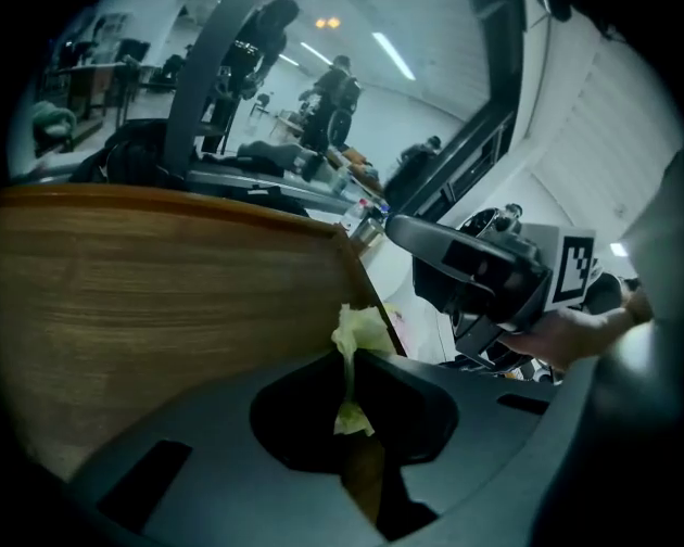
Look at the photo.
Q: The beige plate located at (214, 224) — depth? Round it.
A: I can't see the beige plate here.
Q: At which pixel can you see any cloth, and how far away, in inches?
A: (359, 331), 4 in
